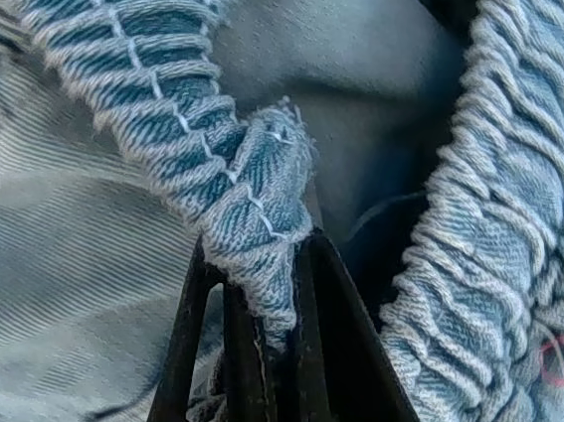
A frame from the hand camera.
The distance from the camera to the spot at x=76, y=374 is 14.6 cm.
From the lens, the spot at x=16, y=230 is about 13.9 cm away.
The range from the camera to the spot at x=21, y=218 is 13.9 cm.
Measured from the camera, the spot at x=480, y=201 is 13.3 cm away.
The spot at x=337, y=120 is at a depth of 14.7 cm.
The depth at the spot at x=474, y=238 is 13.2 cm.
